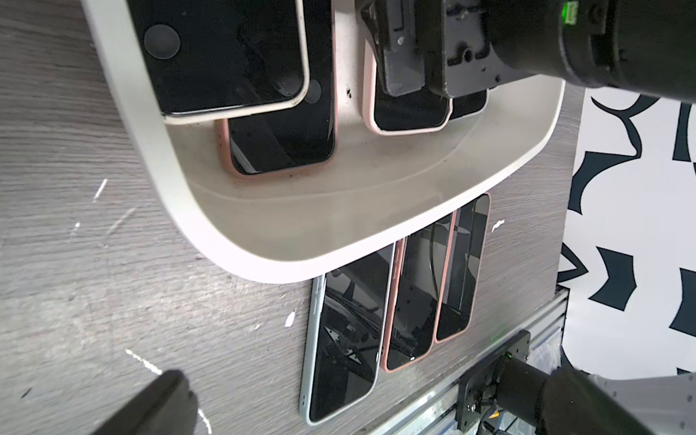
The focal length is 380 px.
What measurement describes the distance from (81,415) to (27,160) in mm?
111

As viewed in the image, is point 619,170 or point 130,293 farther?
point 619,170

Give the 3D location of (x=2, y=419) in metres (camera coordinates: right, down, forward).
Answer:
(-0.139, 0.075, 0.166)

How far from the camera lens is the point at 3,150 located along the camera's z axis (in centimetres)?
14.5

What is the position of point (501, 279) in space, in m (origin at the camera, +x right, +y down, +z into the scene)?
(0.203, 0.074, 0.498)

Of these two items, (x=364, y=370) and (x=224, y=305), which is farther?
(x=364, y=370)

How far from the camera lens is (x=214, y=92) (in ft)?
0.512

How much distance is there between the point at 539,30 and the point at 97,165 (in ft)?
0.606

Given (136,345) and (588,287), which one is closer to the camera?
(136,345)

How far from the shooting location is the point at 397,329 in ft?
1.123

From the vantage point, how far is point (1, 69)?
0.139 metres

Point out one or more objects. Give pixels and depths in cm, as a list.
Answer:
- pink-cased phone (403,111): 26.1 cm
- storage box (256,256): 13.6 cm

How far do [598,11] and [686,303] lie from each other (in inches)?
28.35

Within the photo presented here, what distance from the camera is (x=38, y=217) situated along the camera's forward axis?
0.157 meters

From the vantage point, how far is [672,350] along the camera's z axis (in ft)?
2.074

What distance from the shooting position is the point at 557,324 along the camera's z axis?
72.0 centimetres

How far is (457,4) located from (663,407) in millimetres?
349

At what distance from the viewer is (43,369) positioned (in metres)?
0.172
